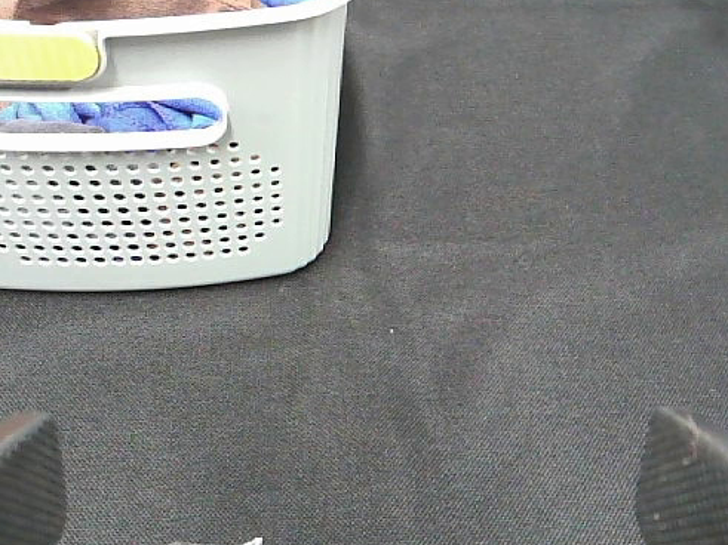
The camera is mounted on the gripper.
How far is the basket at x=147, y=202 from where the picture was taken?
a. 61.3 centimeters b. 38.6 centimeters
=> b
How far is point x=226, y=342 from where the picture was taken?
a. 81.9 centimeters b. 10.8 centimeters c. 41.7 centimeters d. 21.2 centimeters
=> c
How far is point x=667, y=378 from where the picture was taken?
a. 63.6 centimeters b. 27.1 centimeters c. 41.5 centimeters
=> c
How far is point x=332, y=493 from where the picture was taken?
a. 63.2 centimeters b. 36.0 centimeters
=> b
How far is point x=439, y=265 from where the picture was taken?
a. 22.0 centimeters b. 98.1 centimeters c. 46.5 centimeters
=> c
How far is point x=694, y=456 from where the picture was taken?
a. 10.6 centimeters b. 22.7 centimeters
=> a
